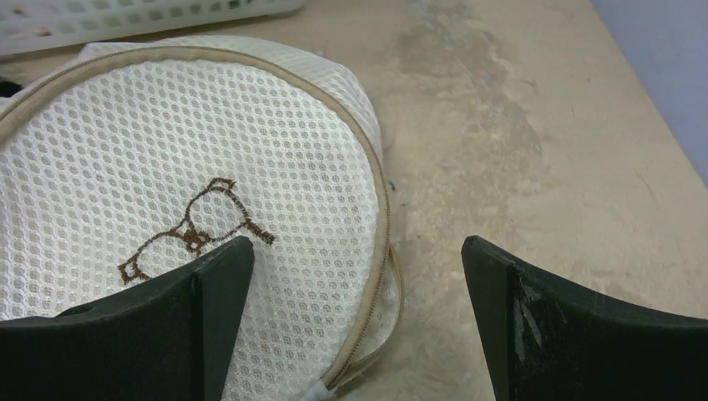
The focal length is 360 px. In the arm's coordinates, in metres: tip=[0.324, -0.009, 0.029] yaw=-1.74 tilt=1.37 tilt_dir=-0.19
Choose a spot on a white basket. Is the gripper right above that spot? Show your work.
White basket: at (42, 24)
Where the gripper would land: (356, 243)
Error right in the picture ≈ -0.153 m
Error up in the picture ≈ 0.100 m
Picture right, in the arm's axes = (cos(yaw), sin(yaw)) = (cos(-1.74), sin(-1.74)) = (-0.168, -0.986)
Picture up, in the arm's axes = (-sin(yaw), cos(yaw)) = (0.986, -0.168)
Move = error right × picture right + error up × picture up = -0.153 × (-0.168, -0.986) + 0.100 × (0.986, -0.168) = (0.124, 0.134) m
Target = tip + move = (0.324, -0.009) + (0.124, 0.134) = (0.448, 0.125) m
Distance to move = √(0.124² + 0.134²) = 0.183 m
Lined up (within 0.02 m)? 0.183 ≥ 0.02, so no
